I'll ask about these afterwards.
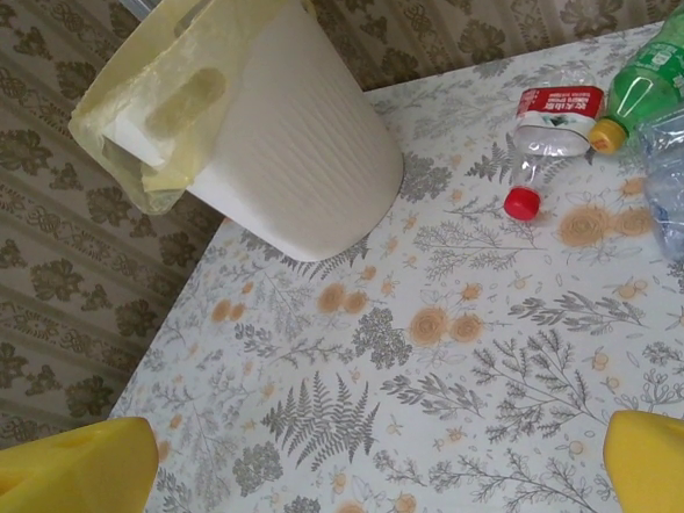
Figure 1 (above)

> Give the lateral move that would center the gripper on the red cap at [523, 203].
right: 0.139 m
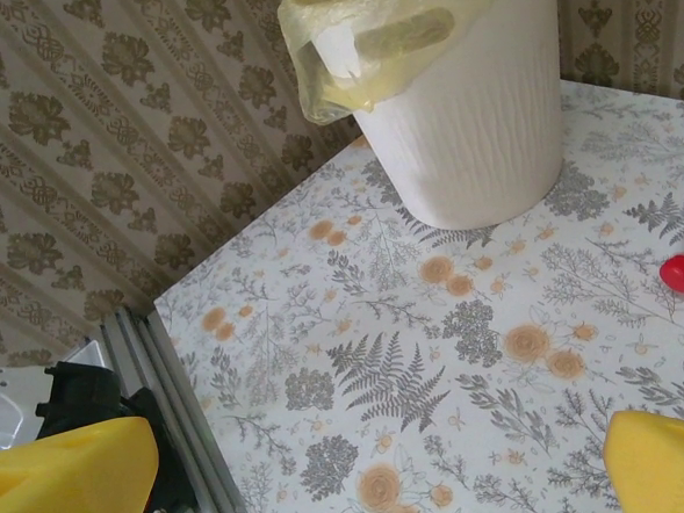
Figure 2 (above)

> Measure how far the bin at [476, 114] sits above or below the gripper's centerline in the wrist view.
up: 0.018 m
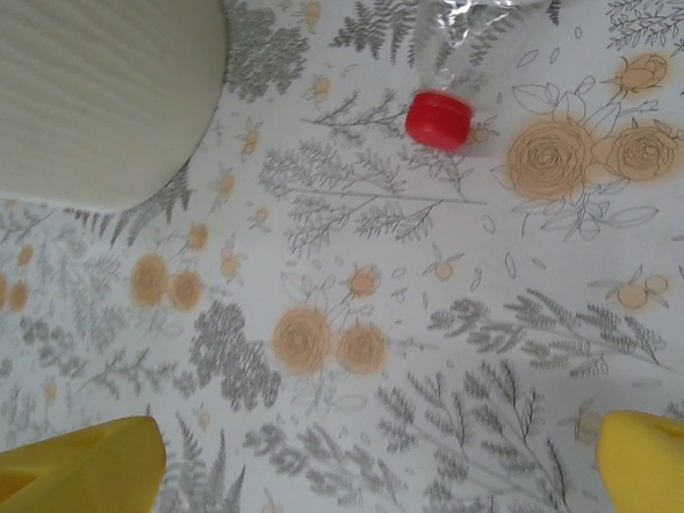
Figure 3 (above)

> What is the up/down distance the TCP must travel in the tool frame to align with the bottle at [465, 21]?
up: 0.089 m
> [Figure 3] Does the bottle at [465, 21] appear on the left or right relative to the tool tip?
right
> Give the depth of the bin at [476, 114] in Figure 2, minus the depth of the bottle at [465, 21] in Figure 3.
0.180 m
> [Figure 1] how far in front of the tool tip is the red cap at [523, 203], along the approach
0.334 m
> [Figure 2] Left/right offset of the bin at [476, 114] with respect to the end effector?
right: 0.100 m
